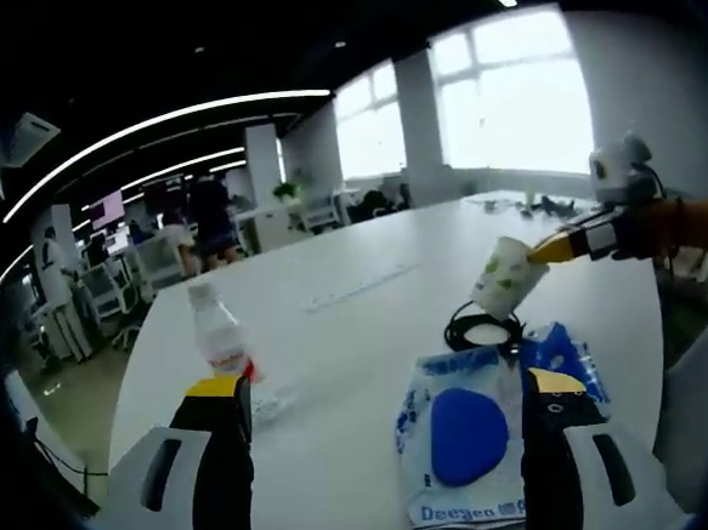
The spot at (x=386, y=63) — depth? roughly 278.7 centimetres
distance from the flat strip at (x=354, y=291) to the spot at (x=565, y=137)? roughly 231.0 centimetres
Work out how far the white worktop at (x=366, y=320) is from the camera's viewpoint. roughly 43.1 centimetres
Tell me the distance between the paper cup at (x=500, y=278) and the white worktop at (x=366, y=320). roughly 25.0 centimetres
the depth at the flat strip at (x=354, y=291)? roughly 54.8 centimetres
